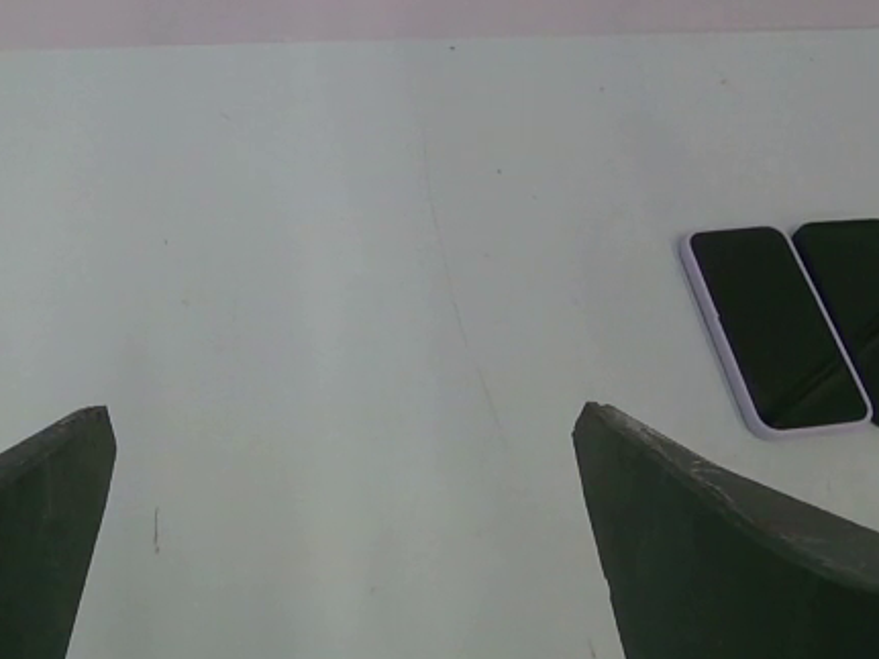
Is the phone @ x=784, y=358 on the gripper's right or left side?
Confirmed: right.
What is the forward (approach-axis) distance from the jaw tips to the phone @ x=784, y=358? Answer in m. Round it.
The phone @ x=784, y=358 is 0.21 meters ahead.
